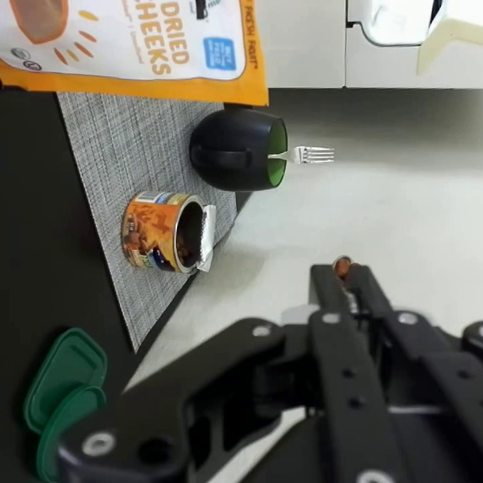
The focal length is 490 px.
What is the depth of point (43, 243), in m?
0.399
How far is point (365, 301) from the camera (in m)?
0.142
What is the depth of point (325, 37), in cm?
82.9
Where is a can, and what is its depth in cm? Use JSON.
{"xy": [151, 231], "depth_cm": 48.7}
